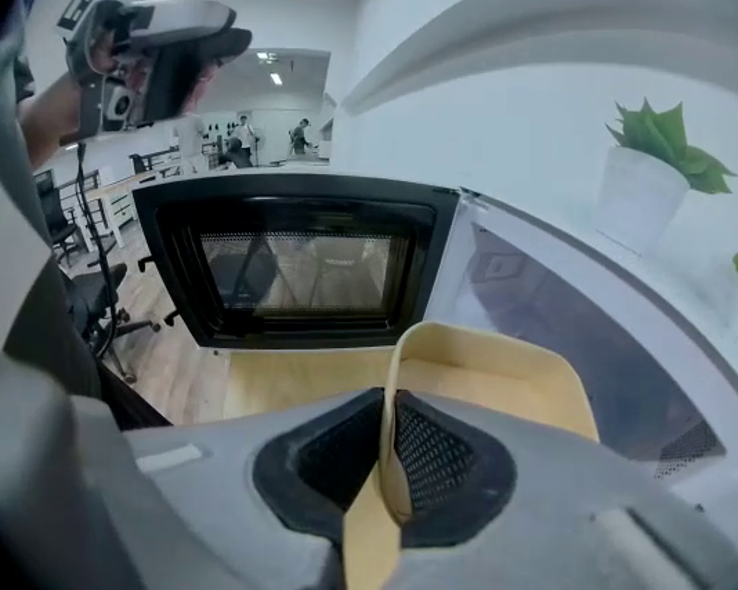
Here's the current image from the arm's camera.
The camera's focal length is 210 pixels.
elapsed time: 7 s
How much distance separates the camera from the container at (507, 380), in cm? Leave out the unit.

14.6

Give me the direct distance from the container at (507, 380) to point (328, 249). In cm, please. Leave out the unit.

22.4

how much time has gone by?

7 seconds

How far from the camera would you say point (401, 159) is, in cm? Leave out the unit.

99.7

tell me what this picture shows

a gripper is pinching a beige container by its edge in front of an open microwave, with an office-like room in the background.

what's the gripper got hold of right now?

the edge of a beige container

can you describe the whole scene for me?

a gripper holds a beige container by its rim next to a white microwave with its door open, and a green plant in a white pot sits on top. a hand holding a grey and black device is at the upper left. behind that there's a bright room with a wood-look floor, black office chairs, desks and a few people.

